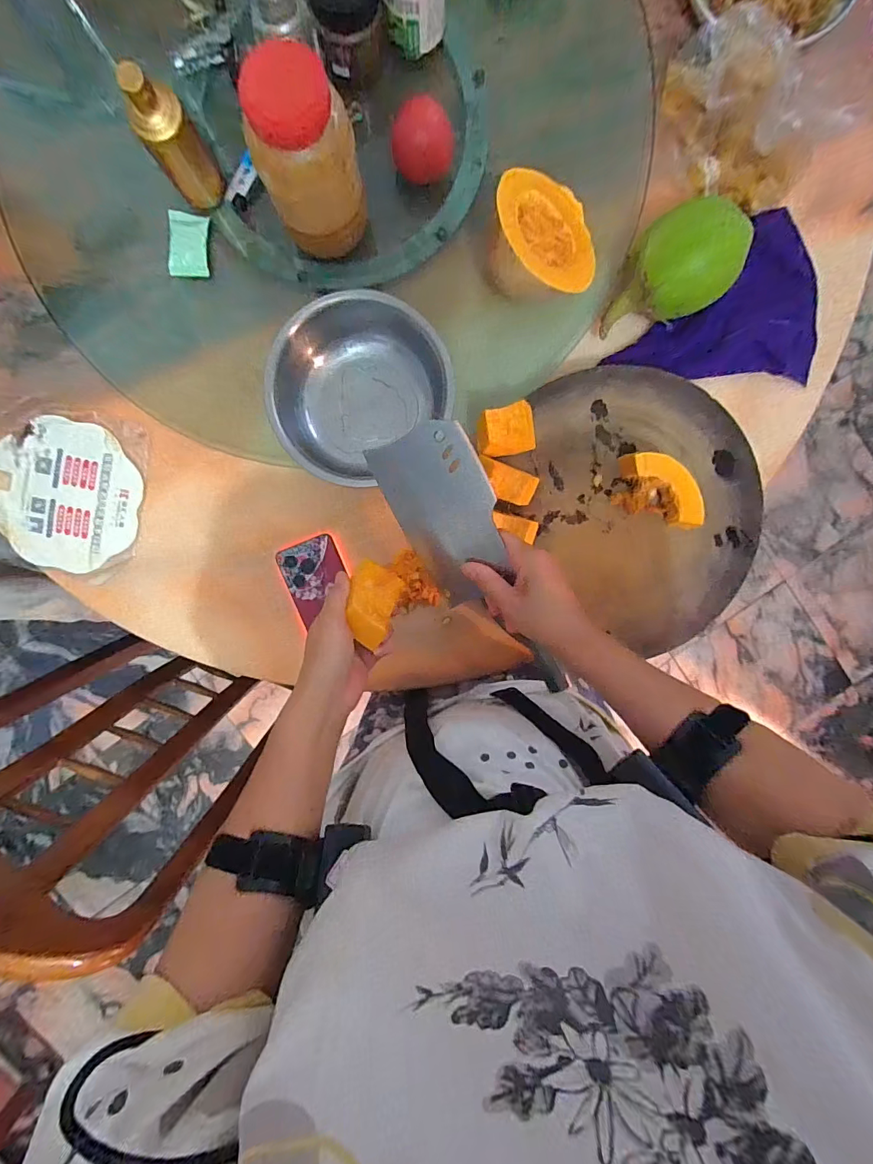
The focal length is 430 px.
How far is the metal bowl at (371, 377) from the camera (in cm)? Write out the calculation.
Edge pixels: (360, 289), (360, 488)
Physical span: about 22.9 cm
Apparent span = 488 - 289 = 199 px
Distance from the camera = focal length * physical span / apparent span = 430 * 22.9 / 199 = 49.5 cm
